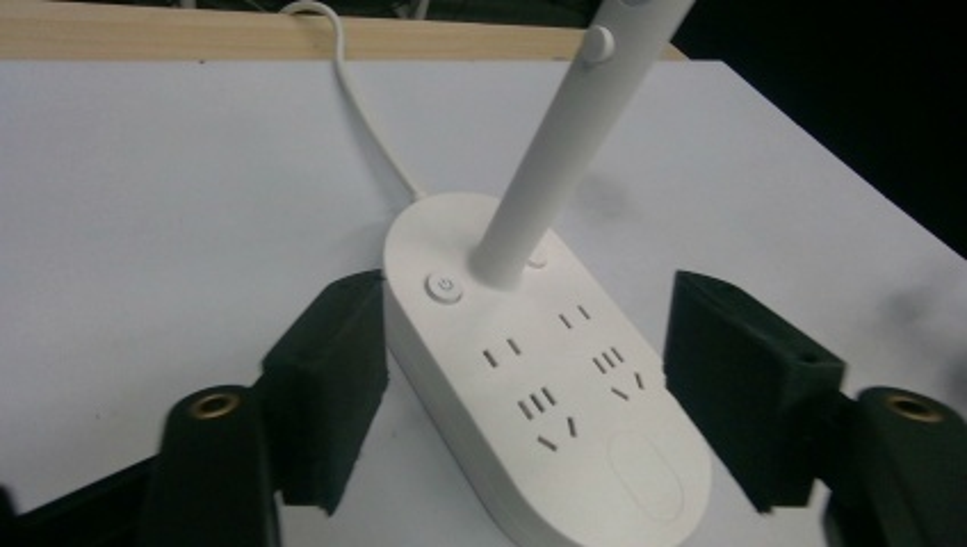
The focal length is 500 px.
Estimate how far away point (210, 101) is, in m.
0.275
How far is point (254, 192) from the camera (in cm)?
24.6
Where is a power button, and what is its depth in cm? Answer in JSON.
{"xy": [443, 286], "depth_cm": 20.8}
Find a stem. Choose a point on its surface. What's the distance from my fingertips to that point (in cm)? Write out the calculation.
Where the fingertips would meet: at (525, 306), depth ≈ 11.4 cm
Stem: at (548, 172), depth ≈ 17.3 cm
Forward = object depth − fingertip depth = 17.3 − 11.4 = 5.9 cm
Right of the fingertips ≈ 1.3 cm
Down from the fingertips ≈ -4.3 cm
Distance = √(forward² + right² + down²) = √(5.9² + 1.3² + (-4.3)²) = 7.4 cm
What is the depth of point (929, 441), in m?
0.058
